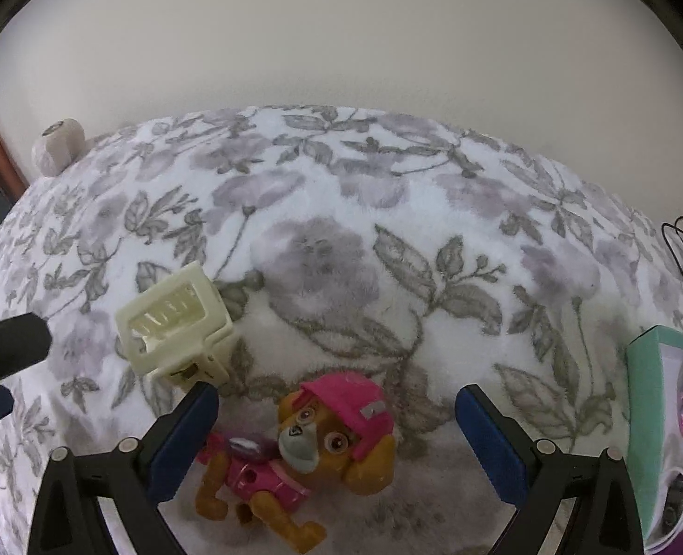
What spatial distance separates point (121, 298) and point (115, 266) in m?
0.034

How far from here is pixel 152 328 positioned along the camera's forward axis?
4.13 inches

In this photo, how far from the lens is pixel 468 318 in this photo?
129 millimetres

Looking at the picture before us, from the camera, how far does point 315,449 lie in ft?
0.240

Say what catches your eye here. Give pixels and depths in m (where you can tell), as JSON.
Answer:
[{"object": "toy dog", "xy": [324, 447], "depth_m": 0.075}, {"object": "floral blanket", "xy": [422, 251], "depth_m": 0.152}, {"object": "teal box", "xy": [650, 391]}]

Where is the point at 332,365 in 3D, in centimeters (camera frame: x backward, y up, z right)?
(-11.9, -3.8, -0.4)

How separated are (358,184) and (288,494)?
175mm

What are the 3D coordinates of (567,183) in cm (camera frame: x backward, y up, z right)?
(-20.4, 9.7, 21.9)

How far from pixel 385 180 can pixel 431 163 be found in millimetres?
48

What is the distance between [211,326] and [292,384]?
0.137ft

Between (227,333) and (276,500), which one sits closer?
(276,500)

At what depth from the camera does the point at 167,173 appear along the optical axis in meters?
0.214

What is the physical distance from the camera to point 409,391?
11.1cm

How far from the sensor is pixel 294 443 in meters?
0.074

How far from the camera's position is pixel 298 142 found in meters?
0.223

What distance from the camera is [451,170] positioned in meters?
0.197

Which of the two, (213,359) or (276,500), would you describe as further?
(213,359)

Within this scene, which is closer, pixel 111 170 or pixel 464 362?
pixel 464 362
